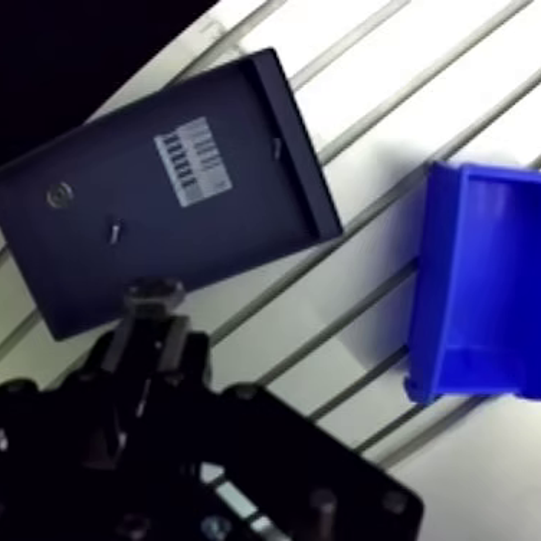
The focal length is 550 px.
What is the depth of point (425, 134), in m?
0.349
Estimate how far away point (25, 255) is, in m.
0.352
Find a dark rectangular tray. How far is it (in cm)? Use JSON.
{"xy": [176, 192], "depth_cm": 35.7}
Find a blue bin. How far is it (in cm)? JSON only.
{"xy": [511, 220], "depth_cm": 36.6}
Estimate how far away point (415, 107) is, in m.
0.344
